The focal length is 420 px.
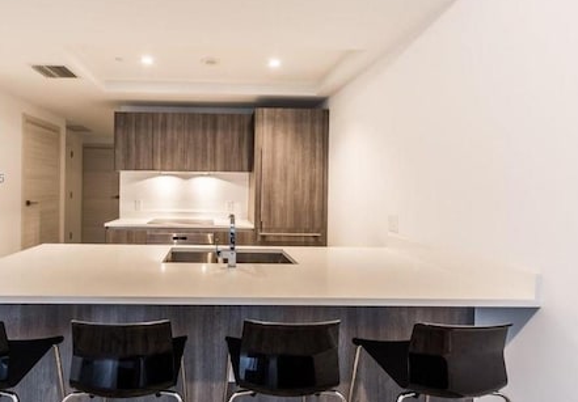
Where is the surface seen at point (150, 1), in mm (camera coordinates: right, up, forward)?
(-712, 1020, 2047)

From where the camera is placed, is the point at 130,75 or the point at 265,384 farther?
the point at 130,75

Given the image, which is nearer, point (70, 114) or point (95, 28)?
point (95, 28)

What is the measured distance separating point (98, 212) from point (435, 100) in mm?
6751

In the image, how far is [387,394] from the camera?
2148mm

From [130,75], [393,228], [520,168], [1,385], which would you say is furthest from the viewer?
[130,75]

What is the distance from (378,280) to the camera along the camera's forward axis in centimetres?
200

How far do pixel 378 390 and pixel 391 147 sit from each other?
1.57 metres

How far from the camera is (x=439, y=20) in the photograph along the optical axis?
2332 mm

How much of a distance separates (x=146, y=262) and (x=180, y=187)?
10.6 ft

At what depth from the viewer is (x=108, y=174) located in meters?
7.52

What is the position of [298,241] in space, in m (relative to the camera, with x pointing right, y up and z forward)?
(0.08, -0.43, 4.53)

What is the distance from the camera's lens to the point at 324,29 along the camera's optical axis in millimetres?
2511

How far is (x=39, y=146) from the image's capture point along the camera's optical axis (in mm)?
5112

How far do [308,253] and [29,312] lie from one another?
62.1 inches

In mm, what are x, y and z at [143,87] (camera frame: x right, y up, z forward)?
(-1542, 1206, 4270)

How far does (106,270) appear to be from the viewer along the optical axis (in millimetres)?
1979

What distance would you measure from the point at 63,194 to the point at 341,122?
172 inches

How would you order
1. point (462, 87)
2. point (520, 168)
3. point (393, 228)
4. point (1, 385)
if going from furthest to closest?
point (393, 228) > point (462, 87) > point (520, 168) > point (1, 385)

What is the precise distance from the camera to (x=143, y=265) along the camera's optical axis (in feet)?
7.04

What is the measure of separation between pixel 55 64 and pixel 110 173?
4602 mm

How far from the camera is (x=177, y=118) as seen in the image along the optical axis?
15.6 ft

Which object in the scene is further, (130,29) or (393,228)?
(393,228)
